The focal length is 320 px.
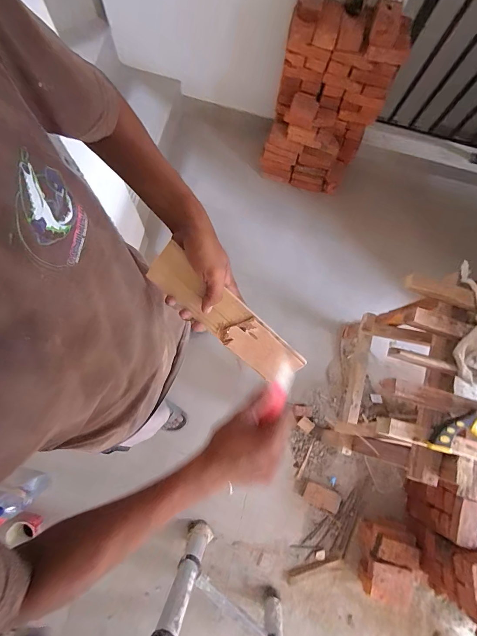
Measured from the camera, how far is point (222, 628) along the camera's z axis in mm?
1409

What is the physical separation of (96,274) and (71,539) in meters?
0.312

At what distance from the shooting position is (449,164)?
176.8cm

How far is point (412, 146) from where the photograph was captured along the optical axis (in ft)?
5.762

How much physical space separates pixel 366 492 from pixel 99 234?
1.562m

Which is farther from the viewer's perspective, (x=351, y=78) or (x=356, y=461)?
(x=356, y=461)

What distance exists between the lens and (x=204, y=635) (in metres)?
1.376

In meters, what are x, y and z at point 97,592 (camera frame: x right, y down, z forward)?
(-0.619, 1.200, 1.387)

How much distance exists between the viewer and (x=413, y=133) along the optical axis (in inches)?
67.66

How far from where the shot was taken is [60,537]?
14.70 inches

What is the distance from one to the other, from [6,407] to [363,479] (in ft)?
4.957

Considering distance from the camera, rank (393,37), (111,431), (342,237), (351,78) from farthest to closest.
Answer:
1. (342,237)
2. (351,78)
3. (393,37)
4. (111,431)

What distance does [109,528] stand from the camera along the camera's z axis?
0.376 m

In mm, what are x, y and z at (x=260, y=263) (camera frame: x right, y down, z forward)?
(118, -295, 1769)

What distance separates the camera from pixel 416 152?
177.0cm

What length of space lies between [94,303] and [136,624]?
1539 mm

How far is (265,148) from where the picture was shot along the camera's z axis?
1549mm

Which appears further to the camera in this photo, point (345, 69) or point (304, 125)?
point (304, 125)

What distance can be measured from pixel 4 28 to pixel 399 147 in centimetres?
201.0

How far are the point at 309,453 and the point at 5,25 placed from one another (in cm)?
156.6

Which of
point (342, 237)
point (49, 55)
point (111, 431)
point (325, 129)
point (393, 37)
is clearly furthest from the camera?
point (342, 237)

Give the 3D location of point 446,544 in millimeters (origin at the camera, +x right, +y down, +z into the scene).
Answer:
(763, 834, 1189)
